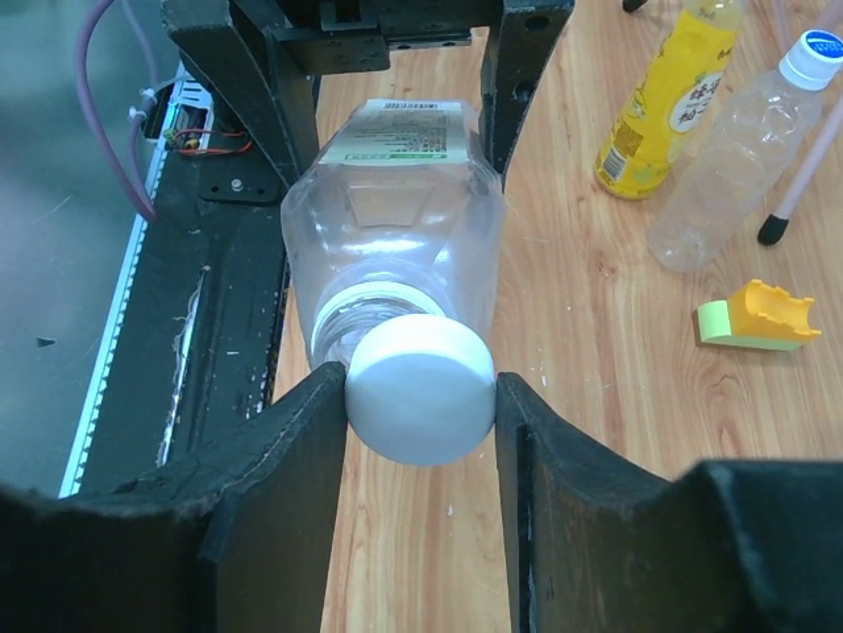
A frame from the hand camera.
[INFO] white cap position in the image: column 420, row 385
